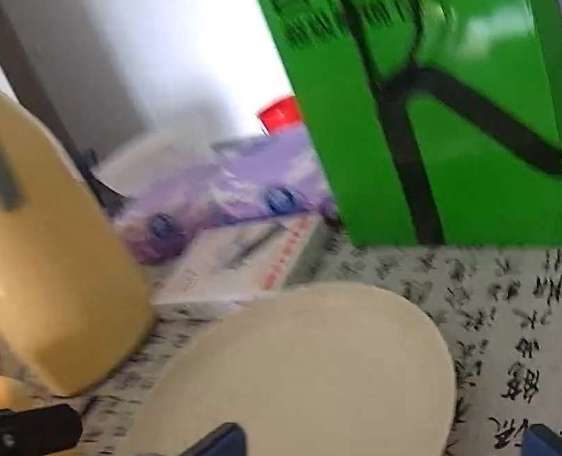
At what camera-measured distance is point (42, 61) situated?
12.588 feet

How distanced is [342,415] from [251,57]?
2.92 metres

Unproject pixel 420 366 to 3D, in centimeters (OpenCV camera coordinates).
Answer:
(7.3, 7.2, 25.7)

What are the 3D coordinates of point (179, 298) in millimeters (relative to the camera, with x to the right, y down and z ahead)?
(-86, 57, 426)

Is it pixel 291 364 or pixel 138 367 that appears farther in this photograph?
pixel 138 367

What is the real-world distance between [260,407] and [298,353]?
1.75 inches

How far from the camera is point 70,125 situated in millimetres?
4146

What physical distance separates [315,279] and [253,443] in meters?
0.15

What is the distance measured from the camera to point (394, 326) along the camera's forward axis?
0.931ft

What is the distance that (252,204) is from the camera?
471 mm

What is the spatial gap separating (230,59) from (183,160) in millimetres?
2718

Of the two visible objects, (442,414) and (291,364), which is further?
(291,364)

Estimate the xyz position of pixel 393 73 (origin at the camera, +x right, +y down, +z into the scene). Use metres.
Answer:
(0.065, -0.097, 0.306)

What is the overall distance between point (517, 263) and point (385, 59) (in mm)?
157

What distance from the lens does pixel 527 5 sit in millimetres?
235

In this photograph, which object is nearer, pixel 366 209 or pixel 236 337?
pixel 236 337

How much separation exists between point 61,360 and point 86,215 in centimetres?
12.0

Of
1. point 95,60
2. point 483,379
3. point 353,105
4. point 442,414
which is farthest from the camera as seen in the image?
point 95,60

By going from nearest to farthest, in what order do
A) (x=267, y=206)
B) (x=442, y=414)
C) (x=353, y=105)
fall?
(x=442, y=414) → (x=353, y=105) → (x=267, y=206)

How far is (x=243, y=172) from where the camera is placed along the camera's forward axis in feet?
1.56

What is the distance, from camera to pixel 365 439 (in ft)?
0.82

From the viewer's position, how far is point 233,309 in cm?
39.1

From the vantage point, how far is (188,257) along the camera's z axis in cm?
47.5
